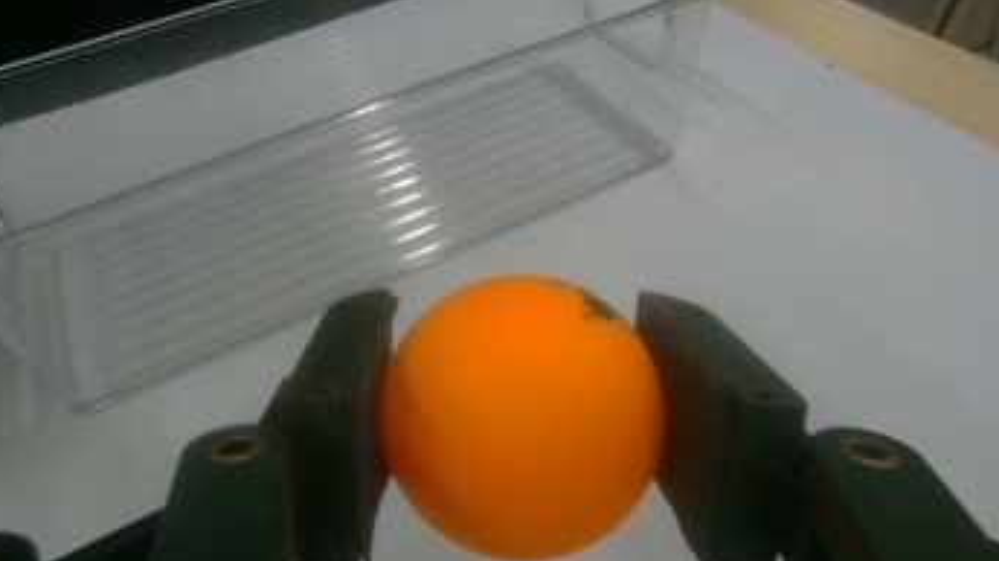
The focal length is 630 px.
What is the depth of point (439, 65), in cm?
30.2
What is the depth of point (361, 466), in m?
0.07
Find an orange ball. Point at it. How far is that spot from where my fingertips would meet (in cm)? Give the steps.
Where the fingertips would meet: pixel (504, 333), depth ≈ 11.2 cm
Orange ball: pixel (521, 408), depth ≈ 7.6 cm
Ahead = object depth − fingertip depth = 7.6 − 11.2 = -3.6 cm
Right of the fingertips ≈ -0.1 cm
Down from the fingertips ≈ 0.7 cm
Distance = √(ahead² + right² + down²) = √((-3.6)² + (-0.1)² + 0.7²) = 3.7 cm
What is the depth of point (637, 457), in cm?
7.9
